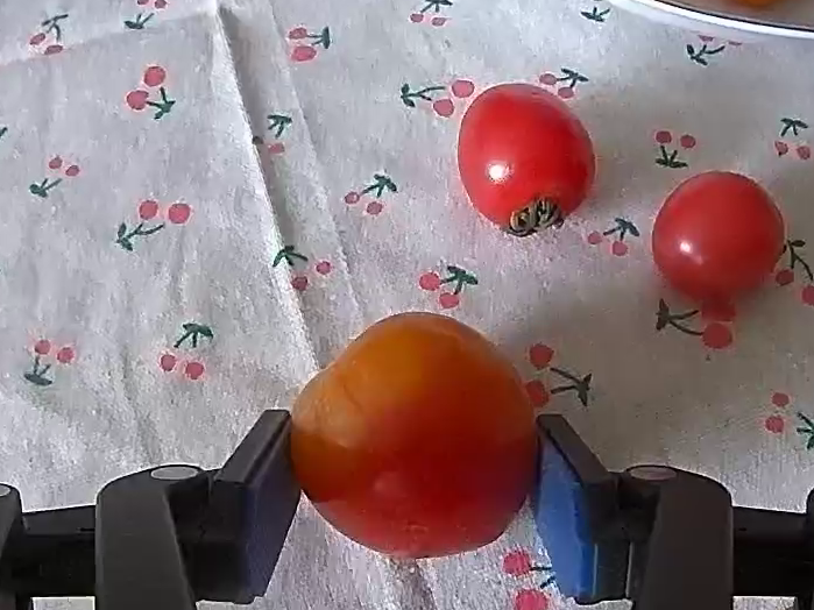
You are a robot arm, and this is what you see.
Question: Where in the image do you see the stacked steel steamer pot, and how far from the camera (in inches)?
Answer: can't see any stacked steel steamer pot

Question: Verify: width of the tomato at x=417, y=434 > 0.71 inches? (yes/no)
Answer: yes

Question: Where in the image do you see the tabletop, and how far from the camera (in inches)?
Answer: x=73, y=147, 9 inches

